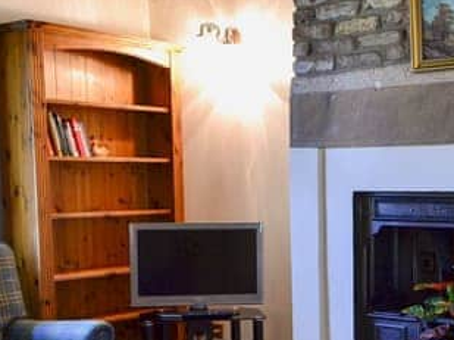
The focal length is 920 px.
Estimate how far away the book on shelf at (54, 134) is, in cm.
498.0
